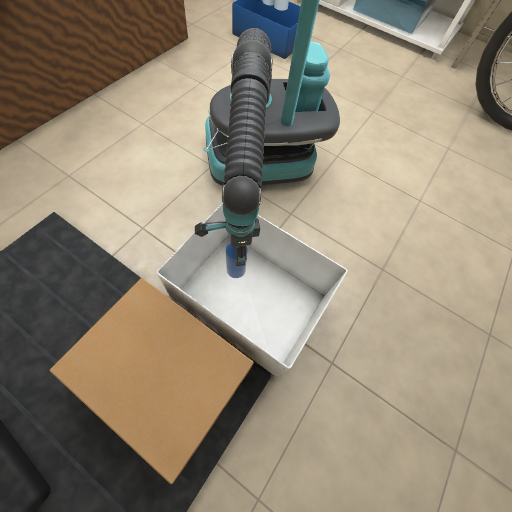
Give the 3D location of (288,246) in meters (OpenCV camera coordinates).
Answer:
(0.120, -0.035, 1.066)

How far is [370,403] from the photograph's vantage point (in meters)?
1.020

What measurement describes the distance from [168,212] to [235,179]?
0.842m

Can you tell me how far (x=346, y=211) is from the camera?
1400 mm

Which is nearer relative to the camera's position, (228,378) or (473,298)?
(228,378)

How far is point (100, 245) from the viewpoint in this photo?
1219mm

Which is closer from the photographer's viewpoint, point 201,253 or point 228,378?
point 228,378

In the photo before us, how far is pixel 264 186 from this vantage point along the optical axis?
1.432 m

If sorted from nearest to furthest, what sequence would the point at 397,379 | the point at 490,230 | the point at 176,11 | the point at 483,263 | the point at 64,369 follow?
the point at 64,369
the point at 397,379
the point at 483,263
the point at 490,230
the point at 176,11

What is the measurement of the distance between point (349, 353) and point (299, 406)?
0.889 feet

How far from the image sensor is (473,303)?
122.8cm

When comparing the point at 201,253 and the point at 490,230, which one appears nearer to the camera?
the point at 201,253

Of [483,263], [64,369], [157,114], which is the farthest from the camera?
[157,114]

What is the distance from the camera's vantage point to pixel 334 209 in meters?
1.400

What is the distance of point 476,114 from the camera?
183.2cm

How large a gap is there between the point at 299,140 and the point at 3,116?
1.373 m

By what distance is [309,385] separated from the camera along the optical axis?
1.031 m

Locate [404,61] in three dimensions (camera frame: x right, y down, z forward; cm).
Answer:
(105.6, -138.3, 205.0)

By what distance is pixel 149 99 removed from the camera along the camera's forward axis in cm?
166.1

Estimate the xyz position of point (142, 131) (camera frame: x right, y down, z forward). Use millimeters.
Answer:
(-606, -665, 1541)

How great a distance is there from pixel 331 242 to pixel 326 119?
20.45 inches

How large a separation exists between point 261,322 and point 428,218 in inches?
38.81

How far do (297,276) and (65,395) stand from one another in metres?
0.916
